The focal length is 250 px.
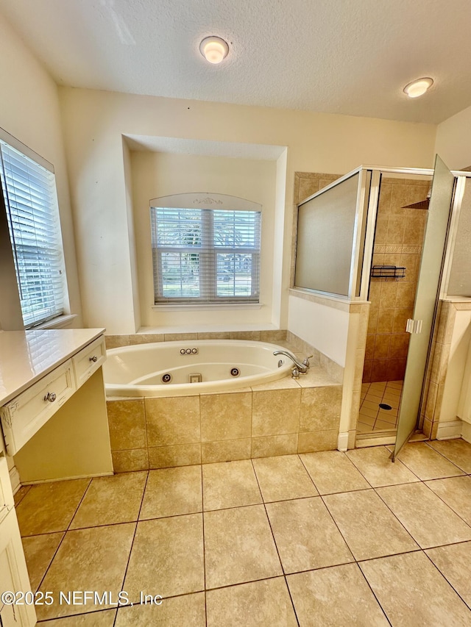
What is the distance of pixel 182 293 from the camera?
105 inches

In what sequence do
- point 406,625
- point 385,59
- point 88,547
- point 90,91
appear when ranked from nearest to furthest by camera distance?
1. point 406,625
2. point 88,547
3. point 385,59
4. point 90,91

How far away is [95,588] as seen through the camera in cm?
98

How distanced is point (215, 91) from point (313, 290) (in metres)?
1.76

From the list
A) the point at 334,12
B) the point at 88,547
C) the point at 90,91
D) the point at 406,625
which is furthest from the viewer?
the point at 90,91

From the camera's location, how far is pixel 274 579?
1009mm

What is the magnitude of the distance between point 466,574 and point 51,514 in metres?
1.89

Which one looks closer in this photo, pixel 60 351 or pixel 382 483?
pixel 60 351

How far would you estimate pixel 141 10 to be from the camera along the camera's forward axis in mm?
1355

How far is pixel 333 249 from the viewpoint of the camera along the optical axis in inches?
71.4

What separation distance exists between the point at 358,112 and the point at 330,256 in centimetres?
145

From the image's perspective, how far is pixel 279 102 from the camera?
2107 mm

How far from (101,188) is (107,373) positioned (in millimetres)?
1551

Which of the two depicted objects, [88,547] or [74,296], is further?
[74,296]

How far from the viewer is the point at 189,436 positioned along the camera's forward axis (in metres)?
1.55

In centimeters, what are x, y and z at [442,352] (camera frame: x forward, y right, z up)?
(175, 144, -27)

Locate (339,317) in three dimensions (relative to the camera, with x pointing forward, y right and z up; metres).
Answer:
(1.67, 0.69, -0.02)

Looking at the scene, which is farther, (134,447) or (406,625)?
(134,447)

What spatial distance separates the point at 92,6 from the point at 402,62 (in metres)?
1.90

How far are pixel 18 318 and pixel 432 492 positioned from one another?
258 centimetres

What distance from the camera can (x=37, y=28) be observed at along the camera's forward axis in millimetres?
1464

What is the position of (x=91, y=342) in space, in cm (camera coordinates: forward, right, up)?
(122, -70, -14)

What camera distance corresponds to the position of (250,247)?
2689 millimetres
